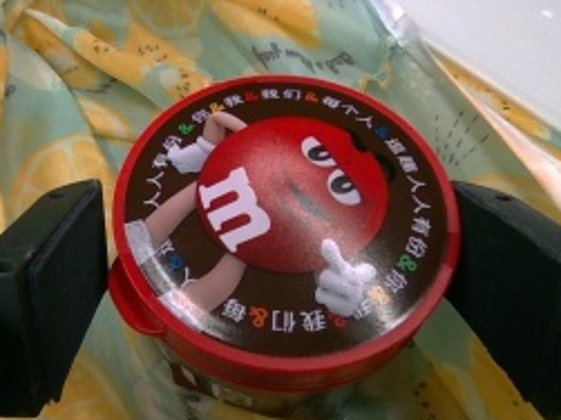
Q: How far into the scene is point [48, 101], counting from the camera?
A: 0.151 metres
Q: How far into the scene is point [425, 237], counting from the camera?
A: 0.076 metres
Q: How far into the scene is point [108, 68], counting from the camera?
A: 0.164 metres
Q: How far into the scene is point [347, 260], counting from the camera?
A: 0.072 metres
